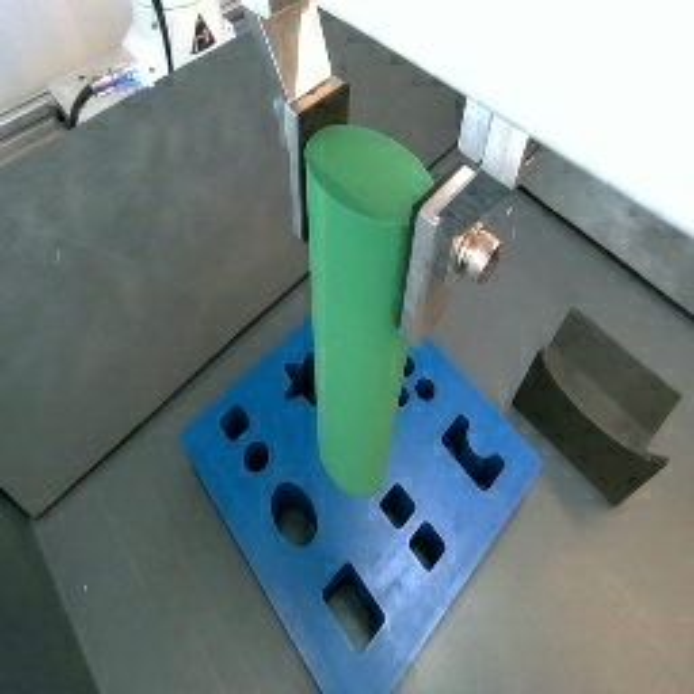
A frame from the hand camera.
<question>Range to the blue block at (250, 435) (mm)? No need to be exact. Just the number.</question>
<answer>375</answer>
